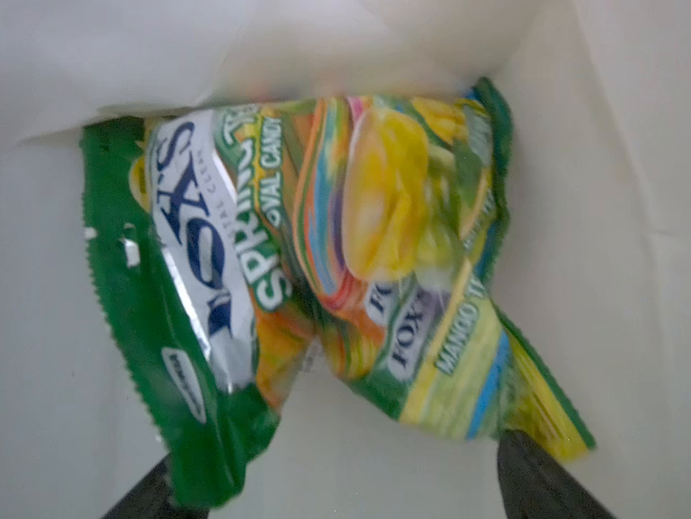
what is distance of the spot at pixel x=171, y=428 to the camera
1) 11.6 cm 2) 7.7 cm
2

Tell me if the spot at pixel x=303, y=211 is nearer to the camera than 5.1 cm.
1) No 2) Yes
1

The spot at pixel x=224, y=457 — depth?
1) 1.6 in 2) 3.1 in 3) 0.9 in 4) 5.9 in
2

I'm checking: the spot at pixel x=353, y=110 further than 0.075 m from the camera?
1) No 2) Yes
2

